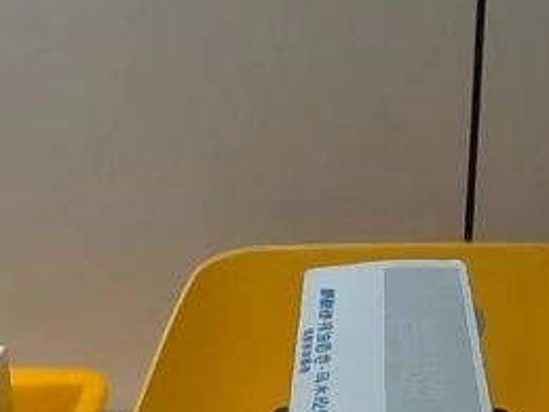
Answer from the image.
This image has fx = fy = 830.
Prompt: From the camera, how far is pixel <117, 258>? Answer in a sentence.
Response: I'd estimate 0.446m.

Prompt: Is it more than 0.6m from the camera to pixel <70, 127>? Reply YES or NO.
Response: NO

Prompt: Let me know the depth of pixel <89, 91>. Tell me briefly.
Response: Roughly 0.413m from the viewpoint.

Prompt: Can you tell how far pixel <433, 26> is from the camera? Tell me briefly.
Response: Close to 0.391m.

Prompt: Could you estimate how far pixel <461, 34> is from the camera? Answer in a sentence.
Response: It's about 0.391m away.

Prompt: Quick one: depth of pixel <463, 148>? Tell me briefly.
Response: 0.411m or so.

